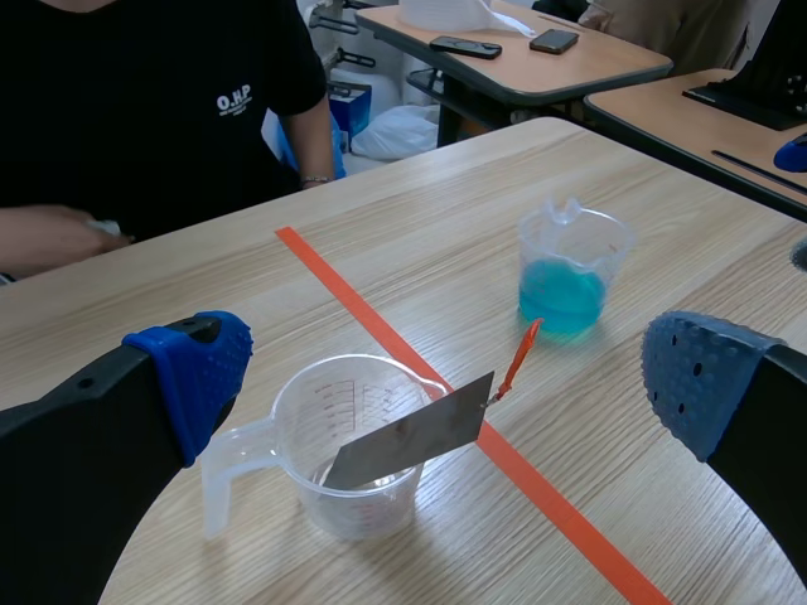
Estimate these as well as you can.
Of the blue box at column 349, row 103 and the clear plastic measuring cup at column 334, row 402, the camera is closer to the clear plastic measuring cup.
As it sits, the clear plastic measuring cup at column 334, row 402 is 86mm tall.
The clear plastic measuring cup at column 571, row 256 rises 86mm from the table.
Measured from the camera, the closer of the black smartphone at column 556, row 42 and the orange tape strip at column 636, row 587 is the orange tape strip.
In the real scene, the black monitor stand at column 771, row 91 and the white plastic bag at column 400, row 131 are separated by 1654mm, point to point.
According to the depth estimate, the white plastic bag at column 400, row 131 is 2295mm from the camera.
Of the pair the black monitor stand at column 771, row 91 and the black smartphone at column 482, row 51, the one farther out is the black smartphone.
